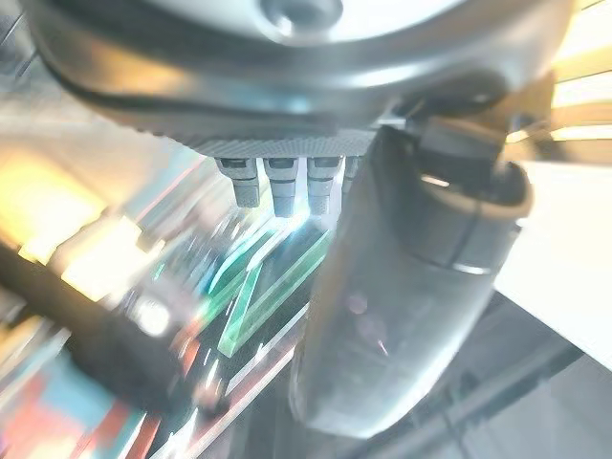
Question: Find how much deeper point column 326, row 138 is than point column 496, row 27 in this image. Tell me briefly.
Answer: Roughly 30 millimeters.

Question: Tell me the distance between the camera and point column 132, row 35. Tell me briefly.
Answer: Close to 45 millimeters.

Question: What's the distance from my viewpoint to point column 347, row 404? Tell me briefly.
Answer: Around 76 millimeters.

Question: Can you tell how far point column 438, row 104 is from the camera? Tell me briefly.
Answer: 51 millimeters.

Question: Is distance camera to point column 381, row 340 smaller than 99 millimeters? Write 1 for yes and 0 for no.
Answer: 1

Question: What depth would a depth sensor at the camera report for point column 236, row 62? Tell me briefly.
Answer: Around 48 millimeters.

